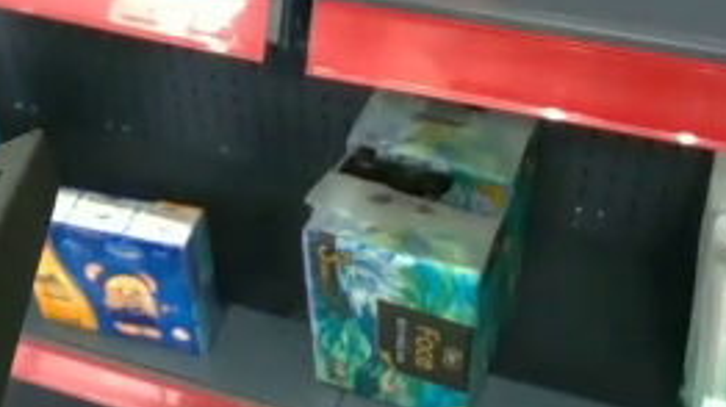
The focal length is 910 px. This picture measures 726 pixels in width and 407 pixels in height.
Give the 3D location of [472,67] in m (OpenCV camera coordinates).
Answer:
(0.053, -0.067, 0.454)

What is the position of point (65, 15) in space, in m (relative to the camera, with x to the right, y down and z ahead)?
(-0.168, -0.105, 0.503)

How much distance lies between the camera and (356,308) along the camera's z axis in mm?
667

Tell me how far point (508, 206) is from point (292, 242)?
273 mm

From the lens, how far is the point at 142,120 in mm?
941

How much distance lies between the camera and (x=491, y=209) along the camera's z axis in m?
0.641

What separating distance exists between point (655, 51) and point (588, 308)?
0.426 metres

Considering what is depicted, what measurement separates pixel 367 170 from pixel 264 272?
21.3 cm

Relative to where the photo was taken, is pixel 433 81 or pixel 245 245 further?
pixel 245 245

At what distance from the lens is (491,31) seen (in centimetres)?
44.7

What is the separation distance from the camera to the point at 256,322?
78.7 cm

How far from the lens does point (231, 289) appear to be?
81.2 centimetres

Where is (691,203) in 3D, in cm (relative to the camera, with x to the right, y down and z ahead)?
(29.3, 0.1, 82.6)

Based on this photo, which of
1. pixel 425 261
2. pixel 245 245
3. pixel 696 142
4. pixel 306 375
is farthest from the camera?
pixel 245 245

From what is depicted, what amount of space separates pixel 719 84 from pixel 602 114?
0.054 m

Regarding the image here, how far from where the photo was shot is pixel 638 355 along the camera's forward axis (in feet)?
2.561

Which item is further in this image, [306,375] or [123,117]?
[123,117]

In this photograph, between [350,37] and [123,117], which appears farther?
[123,117]

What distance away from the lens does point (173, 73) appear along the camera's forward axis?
2.871 feet

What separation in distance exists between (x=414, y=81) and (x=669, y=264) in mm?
488

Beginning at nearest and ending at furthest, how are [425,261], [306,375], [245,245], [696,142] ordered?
[696,142] < [425,261] < [306,375] < [245,245]

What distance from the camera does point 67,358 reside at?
0.752 m

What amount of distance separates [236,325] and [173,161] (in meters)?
0.222
